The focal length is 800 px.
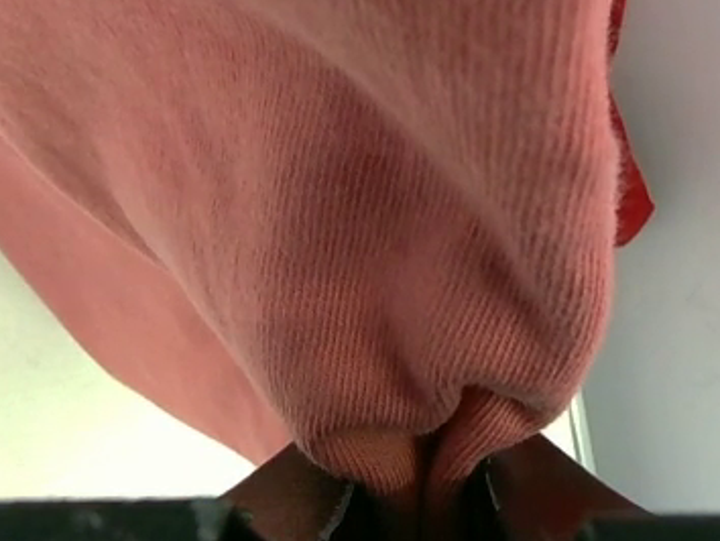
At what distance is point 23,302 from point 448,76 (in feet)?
1.056

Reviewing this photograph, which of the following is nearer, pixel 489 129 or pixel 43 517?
pixel 43 517

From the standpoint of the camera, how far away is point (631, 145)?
0.461 metres

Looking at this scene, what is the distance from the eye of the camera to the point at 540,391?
0.289 feet

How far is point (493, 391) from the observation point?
9.1cm

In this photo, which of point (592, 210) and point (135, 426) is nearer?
point (592, 210)

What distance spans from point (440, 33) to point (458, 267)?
0.026m

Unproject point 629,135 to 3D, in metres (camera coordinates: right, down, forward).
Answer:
(0.160, -0.080, 0.461)

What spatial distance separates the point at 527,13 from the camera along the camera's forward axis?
0.069 m

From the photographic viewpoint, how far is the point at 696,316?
0.446 metres

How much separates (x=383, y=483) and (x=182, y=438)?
319 mm

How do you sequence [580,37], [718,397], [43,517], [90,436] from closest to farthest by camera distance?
[43,517] → [580,37] → [90,436] → [718,397]

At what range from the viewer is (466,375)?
3.51 inches

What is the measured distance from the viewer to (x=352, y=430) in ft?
0.310

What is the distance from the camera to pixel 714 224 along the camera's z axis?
1.385 ft

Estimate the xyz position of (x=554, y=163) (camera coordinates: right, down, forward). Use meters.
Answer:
(0.019, -0.010, 0.075)

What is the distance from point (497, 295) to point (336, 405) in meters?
0.024

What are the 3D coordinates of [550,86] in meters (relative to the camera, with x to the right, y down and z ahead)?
(0.017, -0.017, 0.072)

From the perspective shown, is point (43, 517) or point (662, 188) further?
point (662, 188)

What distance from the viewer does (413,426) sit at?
3.81 inches

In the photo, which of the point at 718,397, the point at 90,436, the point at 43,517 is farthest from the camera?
the point at 718,397

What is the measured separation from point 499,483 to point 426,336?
1.8 centimetres

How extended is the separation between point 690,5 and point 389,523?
1.349 feet
